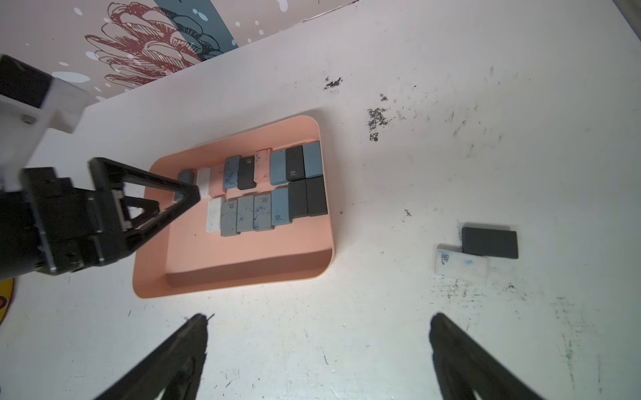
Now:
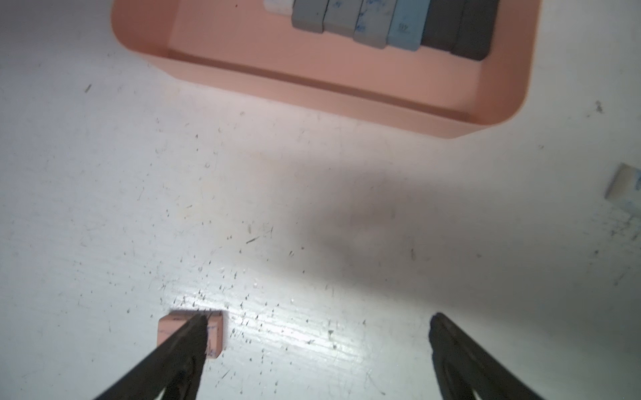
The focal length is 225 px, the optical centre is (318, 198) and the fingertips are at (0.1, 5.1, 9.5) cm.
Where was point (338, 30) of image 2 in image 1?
[246, 230]
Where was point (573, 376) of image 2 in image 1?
out of view
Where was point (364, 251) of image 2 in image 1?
[296, 368]
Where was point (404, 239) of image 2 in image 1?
[317, 350]
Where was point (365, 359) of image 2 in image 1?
out of view
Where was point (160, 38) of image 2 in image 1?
[160, 269]
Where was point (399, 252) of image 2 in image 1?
[317, 361]
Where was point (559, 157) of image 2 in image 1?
[395, 255]
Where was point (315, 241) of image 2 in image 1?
[265, 370]
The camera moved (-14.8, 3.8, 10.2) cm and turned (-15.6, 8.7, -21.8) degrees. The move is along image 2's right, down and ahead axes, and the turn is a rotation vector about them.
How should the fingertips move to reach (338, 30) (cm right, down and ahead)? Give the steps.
Same point in image 1: (246, 230)
Lens distortion: small
With the camera's turn undone = (246, 230) rotated by (15.6, -8.7, 21.8) degrees = (210, 131)
Disparity in x = 210 − 338 = -128 px
Pixels from centre = 210 − 318 = -108 px
Depth = (focal length × move right − pixels from centre × move ahead) / disparity = (225 × (-14.8) − (-108) × 10.2) / (-128) = (-3330 − (-1101.6)) / (-128) = -2228.4 / (-128) = 17.4 cm
Right of the camera ≈ 1.6 cm
Down from the camera ≈ -12.1 cm
Offset = (right, down, depth) − fingertips = (1.6, -12.1, 17.4) − (0.1, 5.1, 9.5) = (1.5, -17.2, 7.9) cm
Between the fingers? no
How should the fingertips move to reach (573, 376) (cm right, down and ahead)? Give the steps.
Same point in image 1: out of view, so can't triangulate
Depth by eye ≈ 15.5 cm
Right of the camera ≈ 17.6 cm
Down from the camera ≈ 11.5 cm
Offset = (right, down, depth) − fingertips = (17.6, 11.5, 15.5) − (0.1, 5.1, 9.5) = (17.5, 6.4, 6.0) cm
Between the fingers? no
